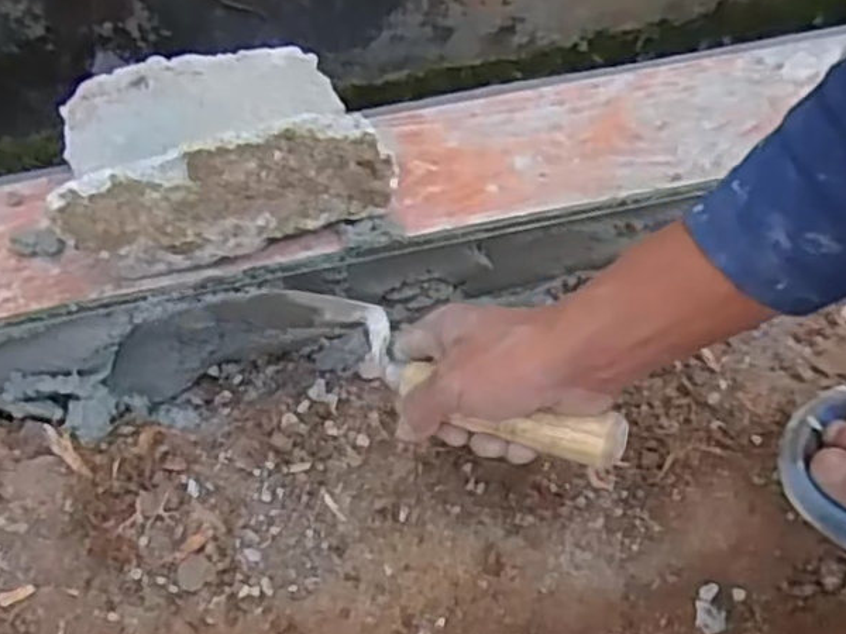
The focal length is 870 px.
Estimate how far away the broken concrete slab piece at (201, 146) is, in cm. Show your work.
Edges: (47, 214), (394, 161)
Real size ≈ 20.5 cm
Apparent size = √((394 − 47)² + (214 − 161)²) = 351 px
Depth = focal length × real size ÷ apparent size = 870 × 20.5 ÷ 351 = 50.8 cm
